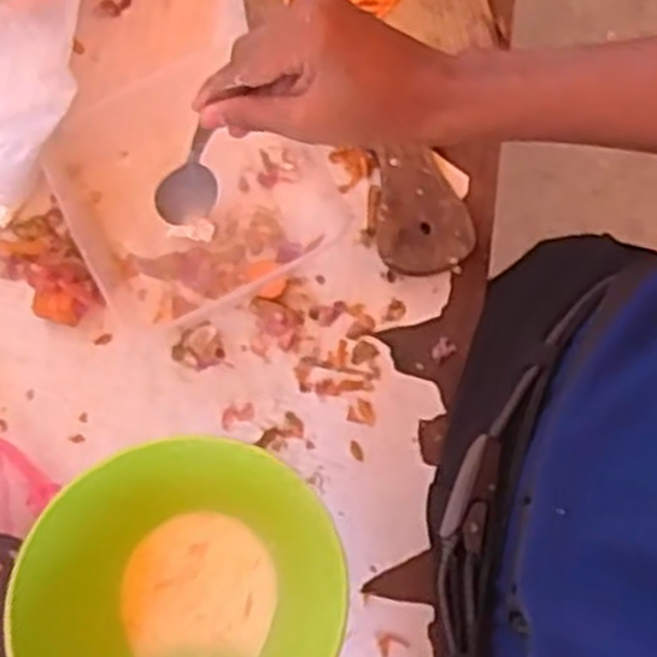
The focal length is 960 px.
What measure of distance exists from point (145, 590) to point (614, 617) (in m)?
0.28

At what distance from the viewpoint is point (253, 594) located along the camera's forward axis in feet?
1.65

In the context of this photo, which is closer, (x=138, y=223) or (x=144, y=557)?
(x=144, y=557)

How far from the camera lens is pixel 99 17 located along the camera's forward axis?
687 millimetres

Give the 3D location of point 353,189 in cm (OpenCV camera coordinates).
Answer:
(1.7, -9.4, 65.1)

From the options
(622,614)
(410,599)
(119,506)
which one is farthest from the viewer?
(410,599)

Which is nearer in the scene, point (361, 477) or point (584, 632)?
point (584, 632)

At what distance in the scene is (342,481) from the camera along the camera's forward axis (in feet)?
2.02

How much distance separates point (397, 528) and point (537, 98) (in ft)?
0.95

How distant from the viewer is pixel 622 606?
29.9 cm

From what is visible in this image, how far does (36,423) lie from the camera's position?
629mm

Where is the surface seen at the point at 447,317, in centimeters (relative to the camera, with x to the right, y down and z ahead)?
(7.9, -0.7, 63.7)

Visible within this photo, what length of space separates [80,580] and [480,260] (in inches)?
13.02

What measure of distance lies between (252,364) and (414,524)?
145 millimetres

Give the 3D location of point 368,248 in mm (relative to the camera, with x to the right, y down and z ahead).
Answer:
(27, -54, 649)

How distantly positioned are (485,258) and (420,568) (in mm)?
206

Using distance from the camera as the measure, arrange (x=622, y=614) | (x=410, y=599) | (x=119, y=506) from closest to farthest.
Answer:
(x=622, y=614) → (x=119, y=506) → (x=410, y=599)

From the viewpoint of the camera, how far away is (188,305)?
64.0 centimetres

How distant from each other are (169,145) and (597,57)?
1.068 feet

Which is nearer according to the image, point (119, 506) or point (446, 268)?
point (119, 506)

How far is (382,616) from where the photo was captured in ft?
1.97

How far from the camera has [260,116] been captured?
48.8 cm

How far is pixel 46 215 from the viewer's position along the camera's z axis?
656 mm
